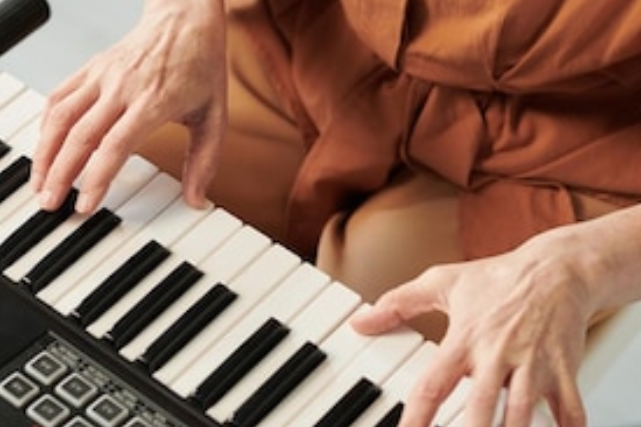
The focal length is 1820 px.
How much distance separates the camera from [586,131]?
176cm

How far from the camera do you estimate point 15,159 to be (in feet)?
5.19

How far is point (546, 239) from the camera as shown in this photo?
1521 mm

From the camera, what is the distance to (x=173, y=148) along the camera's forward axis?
185 centimetres

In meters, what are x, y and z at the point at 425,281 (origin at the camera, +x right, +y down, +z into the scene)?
(0.09, 0.06, 1.50)

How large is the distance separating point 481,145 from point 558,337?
382mm

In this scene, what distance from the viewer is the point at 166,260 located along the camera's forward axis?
153 cm

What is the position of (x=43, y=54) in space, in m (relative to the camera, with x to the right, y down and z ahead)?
(-0.44, -0.25, 2.88)

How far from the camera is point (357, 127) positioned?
1.84 metres

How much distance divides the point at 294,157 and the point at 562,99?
0.30 m

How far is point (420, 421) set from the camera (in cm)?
140

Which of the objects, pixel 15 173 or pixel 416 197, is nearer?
pixel 15 173

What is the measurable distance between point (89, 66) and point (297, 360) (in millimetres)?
348

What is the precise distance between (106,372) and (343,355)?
0.64ft

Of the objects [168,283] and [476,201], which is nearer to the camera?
[168,283]

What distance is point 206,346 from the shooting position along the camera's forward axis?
1.46 meters

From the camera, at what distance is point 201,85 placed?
165cm

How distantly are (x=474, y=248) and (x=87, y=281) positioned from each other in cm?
46

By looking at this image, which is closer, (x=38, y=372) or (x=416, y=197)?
(x=38, y=372)

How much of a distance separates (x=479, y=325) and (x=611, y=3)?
1.10 feet

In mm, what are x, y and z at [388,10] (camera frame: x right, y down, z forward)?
(62, -188, 1708)
